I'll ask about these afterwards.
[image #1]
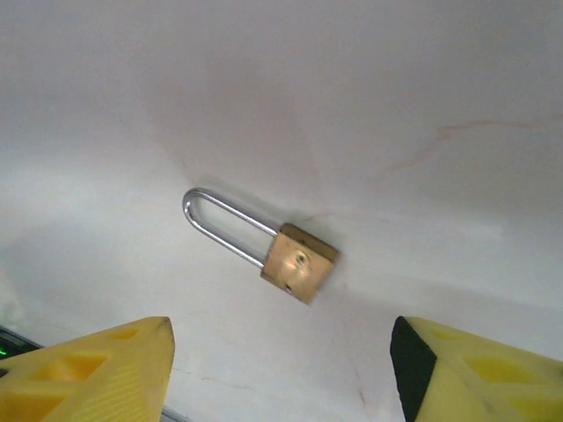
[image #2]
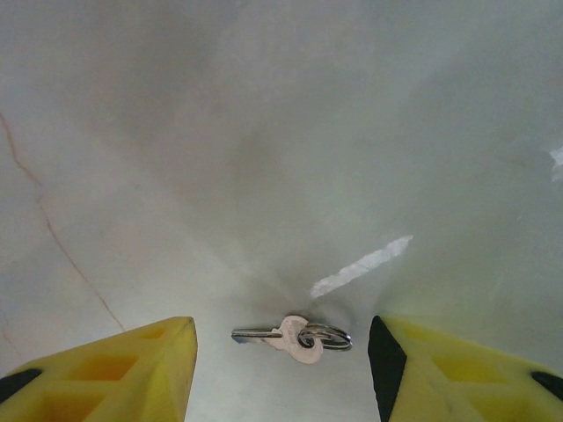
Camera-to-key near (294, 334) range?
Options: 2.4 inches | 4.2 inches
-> 4.2 inches
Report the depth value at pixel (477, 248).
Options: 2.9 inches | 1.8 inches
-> 2.9 inches
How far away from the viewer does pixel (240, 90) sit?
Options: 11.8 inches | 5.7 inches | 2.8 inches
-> 2.8 inches
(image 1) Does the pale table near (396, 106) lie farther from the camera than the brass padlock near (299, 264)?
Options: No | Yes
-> No
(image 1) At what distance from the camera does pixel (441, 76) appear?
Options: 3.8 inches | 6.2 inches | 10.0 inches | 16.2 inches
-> 3.8 inches
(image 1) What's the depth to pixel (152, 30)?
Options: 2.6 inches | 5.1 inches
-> 5.1 inches
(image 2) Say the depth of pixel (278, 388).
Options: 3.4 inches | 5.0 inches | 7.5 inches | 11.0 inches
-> 5.0 inches
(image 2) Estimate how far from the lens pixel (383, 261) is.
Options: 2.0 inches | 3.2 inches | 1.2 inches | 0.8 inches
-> 3.2 inches
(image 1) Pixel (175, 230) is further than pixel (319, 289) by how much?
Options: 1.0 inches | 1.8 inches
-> 1.0 inches
